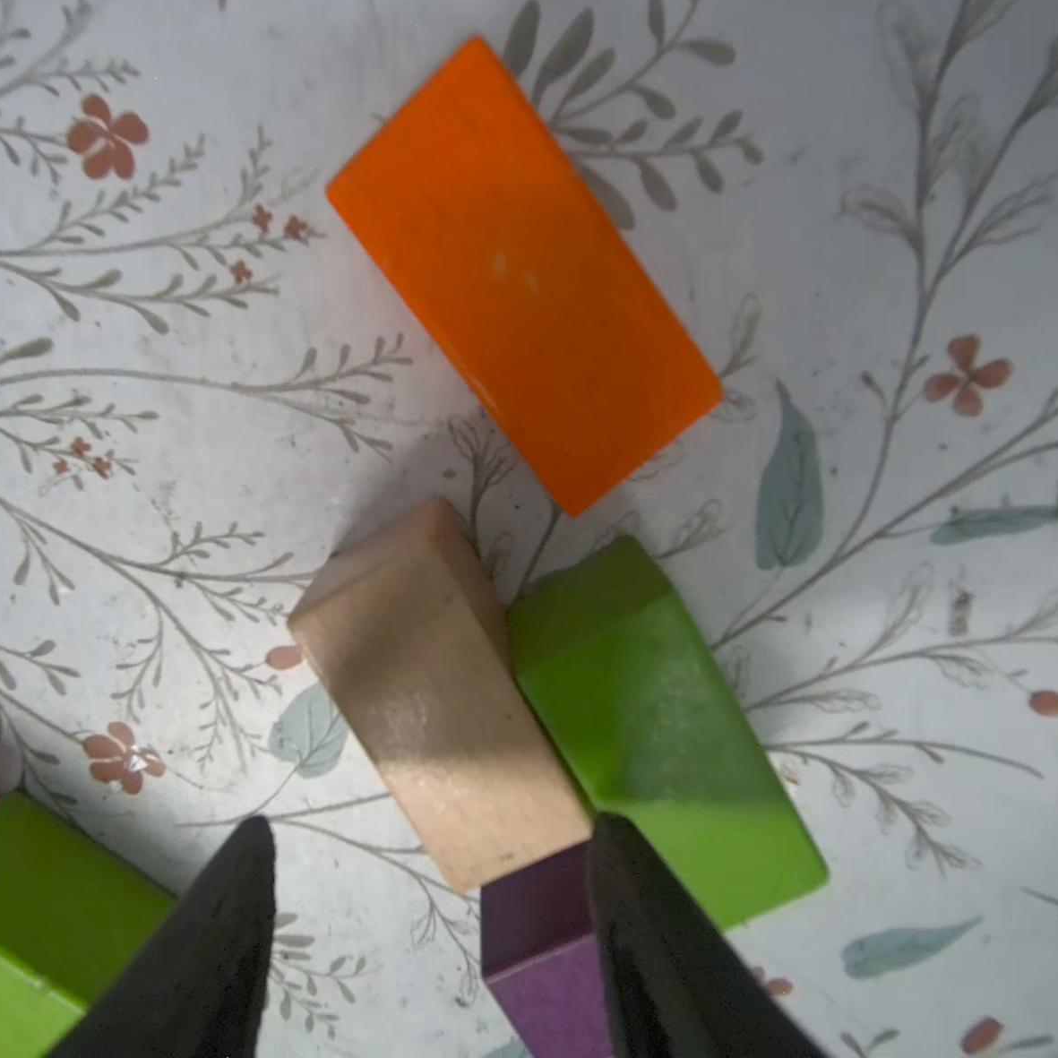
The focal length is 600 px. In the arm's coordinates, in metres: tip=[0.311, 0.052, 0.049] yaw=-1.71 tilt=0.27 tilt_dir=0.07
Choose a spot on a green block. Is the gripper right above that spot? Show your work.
Green block: at (620, 679)
Going straight down, the gripper lands at: (448, 791)
Gap right in the picture ~ 0.029 m
Gap up in the picture ~ 0.022 m
Picture right, in the arm's axes = (cos(yaw), sin(yaw)) = (cos(-1.71), sin(-1.71)) = (-0.139, -0.990)
Picture up, in the arm's axes = (-sin(yaw), cos(yaw)) = (0.990, -0.139)
Move = gap right * picture right + gap up * picture up = 0.029 * (-0.139, -0.990) + 0.022 * (0.990, -0.139) = (0.018, -0.032) m
Goal = tip + move = (0.311, 0.052) + (0.018, -0.032) = (0.329, 0.020) m
Length of the move = sqrt(0.018**2 + (-0.032)**2) = 0.037 m
Lined up (within 0.02 m)? 0.037 >= 0.02, so no
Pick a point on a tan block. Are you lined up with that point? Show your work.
Tan block: at (399, 612)
Going straight down, the gripper lands at: (448, 791)
Gap right in the picture ~ -0.009 m
Gap up in the picture ~ 0.032 m
Picture right, in the arm's axes = (cos(yaw), sin(yaw)) = (cos(-1.71), sin(-1.71)) = (-0.139, -0.990)
Picture up, in the arm's axes = (-sin(yaw), cos(yaw)) = (0.990, -0.139)
Move = gap right * picture right + gap up * picture up = -0.009 * (-0.139, -0.990) + 0.032 * (0.990, -0.139) = (0.033, 0.004) m
Goal = tip + move = (0.311, 0.052) + (0.033, 0.004) = (0.344, 0.056) m
Length of the move = sqrt(0.033**2 + 0.004**2) = 0.033 m
Lined up (within 0.02 m)? 0.033 >= 0.02, so no
